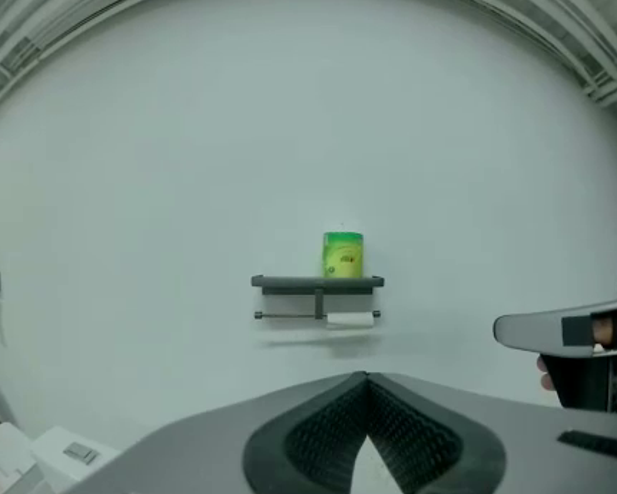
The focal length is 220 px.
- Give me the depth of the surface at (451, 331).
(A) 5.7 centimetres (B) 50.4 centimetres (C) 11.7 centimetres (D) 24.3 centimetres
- B
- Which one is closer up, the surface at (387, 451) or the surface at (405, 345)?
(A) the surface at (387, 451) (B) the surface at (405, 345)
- A
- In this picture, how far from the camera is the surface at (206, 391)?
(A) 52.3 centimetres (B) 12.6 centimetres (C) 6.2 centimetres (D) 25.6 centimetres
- A
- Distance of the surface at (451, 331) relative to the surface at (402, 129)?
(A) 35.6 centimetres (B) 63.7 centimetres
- B
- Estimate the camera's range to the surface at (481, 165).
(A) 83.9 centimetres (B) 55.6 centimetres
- B
